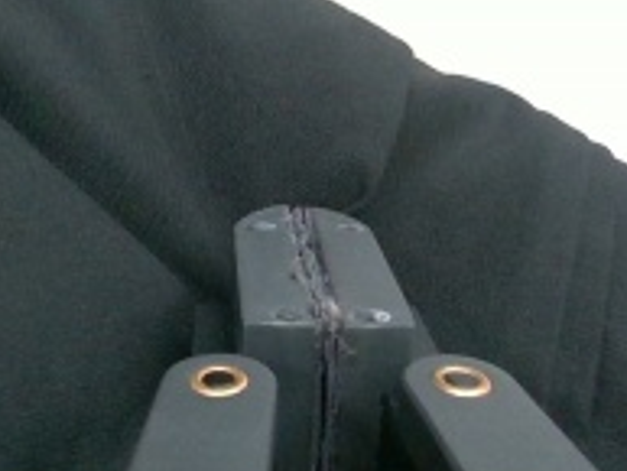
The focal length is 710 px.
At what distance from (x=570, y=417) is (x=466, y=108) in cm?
5.4

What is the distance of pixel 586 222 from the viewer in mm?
119

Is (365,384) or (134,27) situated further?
(134,27)

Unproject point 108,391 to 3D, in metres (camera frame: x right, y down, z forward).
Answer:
(-0.028, 0.021, 0.094)

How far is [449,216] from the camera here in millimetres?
117

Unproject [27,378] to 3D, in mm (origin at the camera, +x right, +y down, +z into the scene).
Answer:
(-39, 19, 93)

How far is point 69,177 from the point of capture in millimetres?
109

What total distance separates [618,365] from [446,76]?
0.056 m

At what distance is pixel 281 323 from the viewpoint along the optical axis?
0.253ft

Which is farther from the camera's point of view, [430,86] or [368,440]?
[430,86]

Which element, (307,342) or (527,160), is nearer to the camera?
(307,342)

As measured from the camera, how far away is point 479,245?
0.115 meters

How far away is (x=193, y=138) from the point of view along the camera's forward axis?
0.118 m

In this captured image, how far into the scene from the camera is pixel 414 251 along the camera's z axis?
114 mm

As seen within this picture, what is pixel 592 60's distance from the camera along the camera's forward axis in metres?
0.185

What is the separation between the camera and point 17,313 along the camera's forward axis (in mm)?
95

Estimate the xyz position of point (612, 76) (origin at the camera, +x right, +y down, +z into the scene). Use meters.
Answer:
(0.074, -0.040, 0.183)

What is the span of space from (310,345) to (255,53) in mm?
62

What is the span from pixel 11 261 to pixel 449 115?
0.252ft

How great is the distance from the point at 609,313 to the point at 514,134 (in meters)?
0.034

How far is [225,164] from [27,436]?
5.2 centimetres
